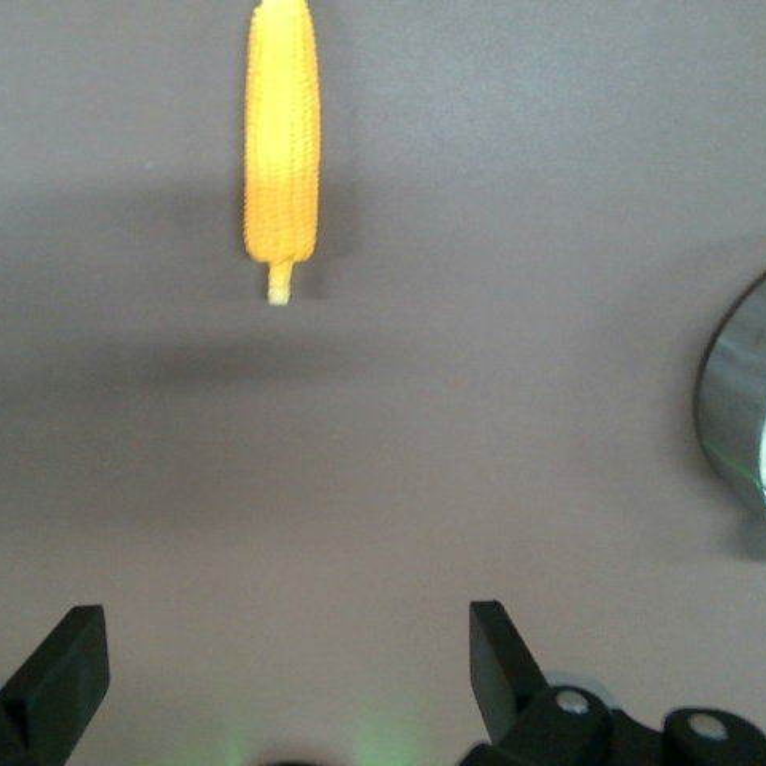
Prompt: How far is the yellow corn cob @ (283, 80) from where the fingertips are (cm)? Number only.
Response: 31.8

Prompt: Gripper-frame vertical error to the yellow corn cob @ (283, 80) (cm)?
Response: 21.7 up

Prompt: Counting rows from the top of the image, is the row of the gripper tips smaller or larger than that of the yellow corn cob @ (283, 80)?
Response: larger

